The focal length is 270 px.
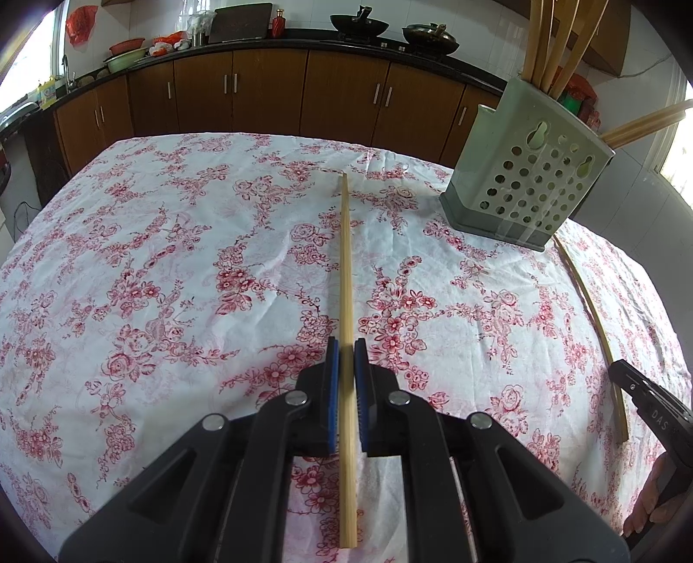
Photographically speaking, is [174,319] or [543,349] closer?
[174,319]

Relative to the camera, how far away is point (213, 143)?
256mm

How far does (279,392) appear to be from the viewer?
0.112 m

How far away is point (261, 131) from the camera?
1186 millimetres

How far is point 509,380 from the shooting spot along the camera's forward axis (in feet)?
0.431

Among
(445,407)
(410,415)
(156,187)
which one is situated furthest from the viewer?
(156,187)

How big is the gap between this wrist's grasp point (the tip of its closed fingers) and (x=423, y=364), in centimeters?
4.3

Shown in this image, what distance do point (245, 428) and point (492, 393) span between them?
0.426ft

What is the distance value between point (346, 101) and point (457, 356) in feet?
4.244

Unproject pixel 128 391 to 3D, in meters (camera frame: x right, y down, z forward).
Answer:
(-0.108, 0.054, 0.091)

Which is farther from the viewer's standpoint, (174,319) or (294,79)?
(294,79)

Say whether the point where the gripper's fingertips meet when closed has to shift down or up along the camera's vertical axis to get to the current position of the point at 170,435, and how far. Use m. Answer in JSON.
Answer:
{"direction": "down", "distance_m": 0.034}

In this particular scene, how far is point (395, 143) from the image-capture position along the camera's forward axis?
1.217 metres

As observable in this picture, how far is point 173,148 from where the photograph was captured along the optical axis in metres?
0.243

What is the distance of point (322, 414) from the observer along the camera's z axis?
0.069 metres

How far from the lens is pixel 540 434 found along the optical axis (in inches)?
4.28

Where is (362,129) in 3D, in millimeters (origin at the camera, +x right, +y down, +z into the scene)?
(87, -764, 1174)

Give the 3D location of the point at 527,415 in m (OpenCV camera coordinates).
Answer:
(0.109, 0.080, 0.117)

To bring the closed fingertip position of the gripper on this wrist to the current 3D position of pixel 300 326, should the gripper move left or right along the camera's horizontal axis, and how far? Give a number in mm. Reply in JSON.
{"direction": "left", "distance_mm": 23}

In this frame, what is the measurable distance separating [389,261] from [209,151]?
233 millimetres

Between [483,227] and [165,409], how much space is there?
0.266 metres

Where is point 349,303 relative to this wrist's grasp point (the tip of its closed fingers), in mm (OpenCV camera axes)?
(3, -23, 16)

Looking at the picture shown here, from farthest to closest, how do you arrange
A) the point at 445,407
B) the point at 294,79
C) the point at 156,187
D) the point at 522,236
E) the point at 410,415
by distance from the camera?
1. the point at 294,79
2. the point at 522,236
3. the point at 156,187
4. the point at 445,407
5. the point at 410,415

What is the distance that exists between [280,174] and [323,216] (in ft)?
0.237

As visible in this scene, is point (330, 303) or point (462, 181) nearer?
point (330, 303)

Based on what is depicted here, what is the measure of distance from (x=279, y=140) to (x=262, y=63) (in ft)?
3.634

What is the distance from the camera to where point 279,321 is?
0.441ft
